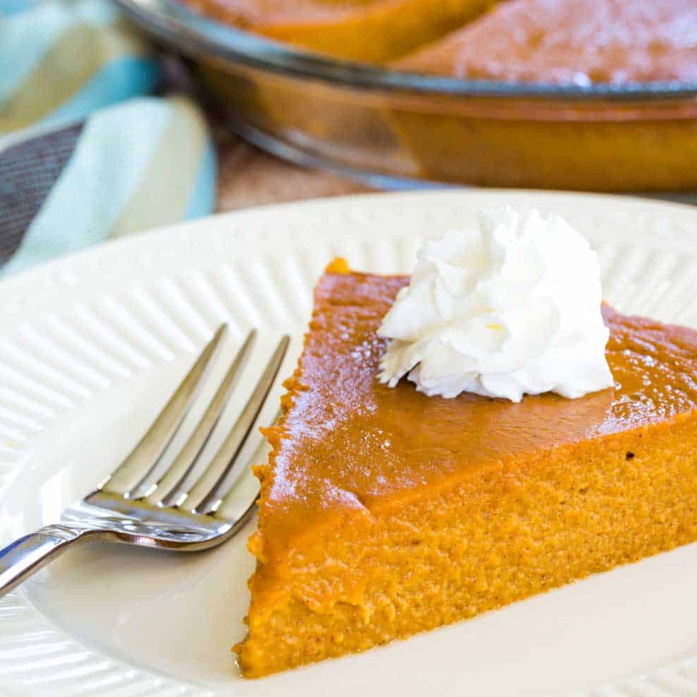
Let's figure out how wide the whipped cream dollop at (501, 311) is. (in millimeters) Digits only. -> 42
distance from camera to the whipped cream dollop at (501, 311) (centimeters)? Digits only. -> 36.9
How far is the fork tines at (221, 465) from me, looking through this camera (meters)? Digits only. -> 0.382
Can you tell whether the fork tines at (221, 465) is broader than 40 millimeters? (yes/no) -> No.
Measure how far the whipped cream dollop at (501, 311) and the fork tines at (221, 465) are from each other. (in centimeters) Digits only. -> 6.3
